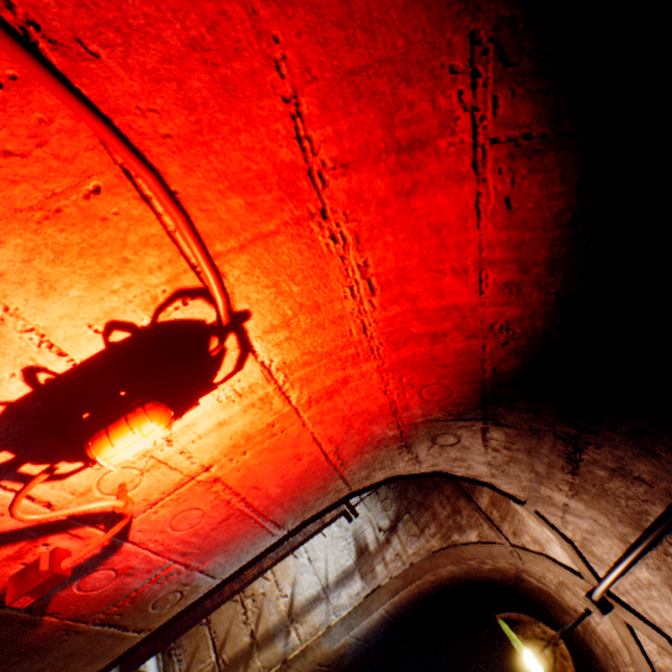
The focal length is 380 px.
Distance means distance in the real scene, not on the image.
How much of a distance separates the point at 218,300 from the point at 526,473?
149cm

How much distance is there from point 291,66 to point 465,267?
1.83 feet

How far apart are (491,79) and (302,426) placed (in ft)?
3.50

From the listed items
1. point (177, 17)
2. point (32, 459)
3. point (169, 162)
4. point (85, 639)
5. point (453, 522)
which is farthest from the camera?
point (453, 522)

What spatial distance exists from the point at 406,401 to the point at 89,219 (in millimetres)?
1058

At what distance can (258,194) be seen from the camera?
804 millimetres

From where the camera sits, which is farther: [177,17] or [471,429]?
[471,429]

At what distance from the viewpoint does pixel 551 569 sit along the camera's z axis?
2.31 m

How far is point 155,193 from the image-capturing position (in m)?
0.74

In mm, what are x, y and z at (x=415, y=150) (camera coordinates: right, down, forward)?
(158, -363, 760)

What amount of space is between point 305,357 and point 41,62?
78cm

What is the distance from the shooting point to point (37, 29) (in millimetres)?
575

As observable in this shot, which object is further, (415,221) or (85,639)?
(85,639)

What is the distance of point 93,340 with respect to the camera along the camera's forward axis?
85 centimetres

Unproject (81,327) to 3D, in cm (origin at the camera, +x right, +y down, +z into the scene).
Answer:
(-54, -2, 82)

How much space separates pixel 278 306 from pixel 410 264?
1.15 ft

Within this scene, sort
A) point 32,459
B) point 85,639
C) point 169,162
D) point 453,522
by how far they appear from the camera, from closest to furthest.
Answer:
point 169,162
point 32,459
point 85,639
point 453,522

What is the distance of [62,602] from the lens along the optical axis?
3.99 feet

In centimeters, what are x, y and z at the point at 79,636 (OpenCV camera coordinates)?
(-92, 108, 134)

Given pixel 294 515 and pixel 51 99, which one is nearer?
pixel 51 99

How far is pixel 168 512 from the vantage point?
123 centimetres

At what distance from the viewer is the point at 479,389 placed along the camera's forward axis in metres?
1.29

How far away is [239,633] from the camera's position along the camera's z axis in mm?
3075
